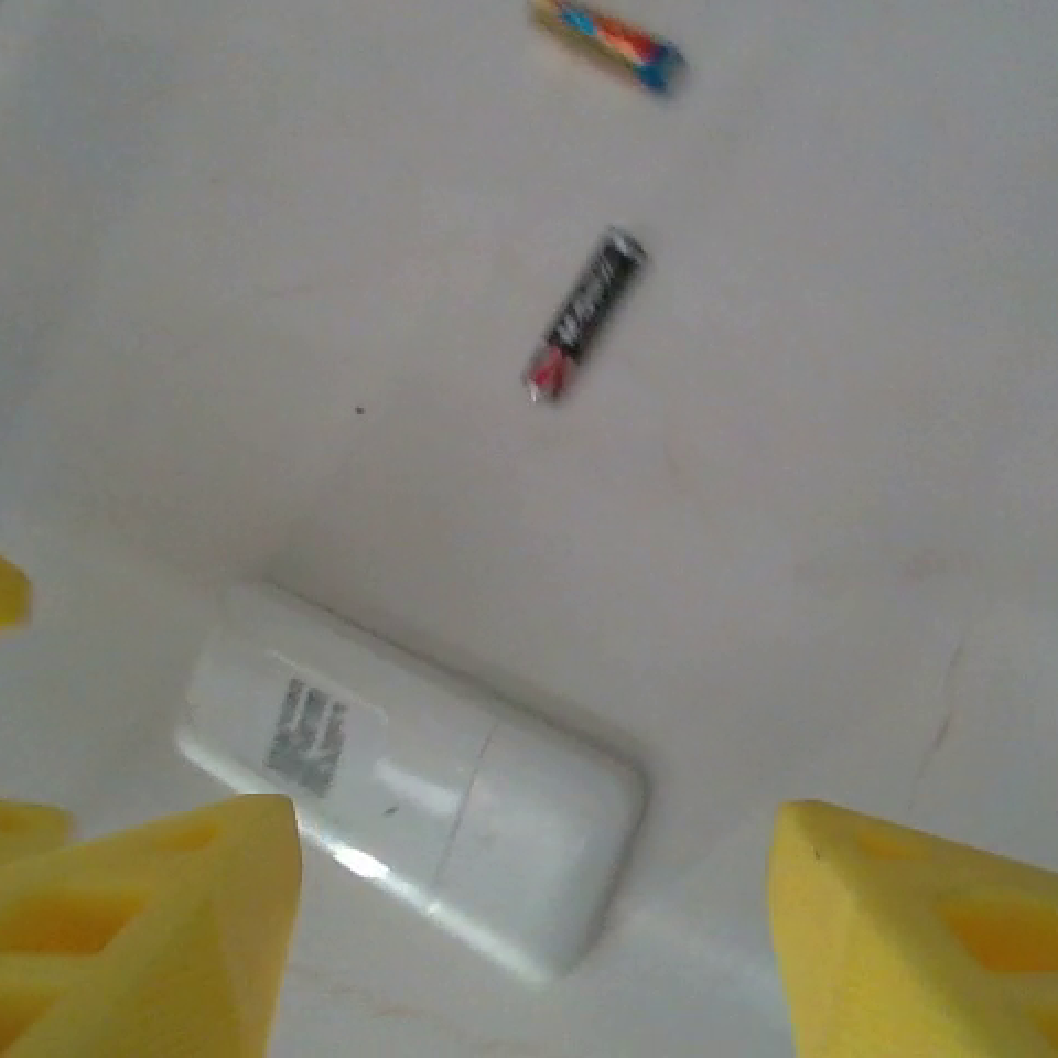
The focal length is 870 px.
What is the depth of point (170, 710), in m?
0.265
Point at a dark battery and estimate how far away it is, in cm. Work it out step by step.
Location: (611, 270)
Edges: (534, 401), (632, 236)
Size in the image = √((632 - 534)² + (401 - 236)²) = 192 px
Real size ≈ 4.6 cm
Depth = focal length × real size / size in the image = 870 × 4.6 / 192 = 20.8 cm
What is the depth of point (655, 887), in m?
0.201
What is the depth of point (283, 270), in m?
0.254
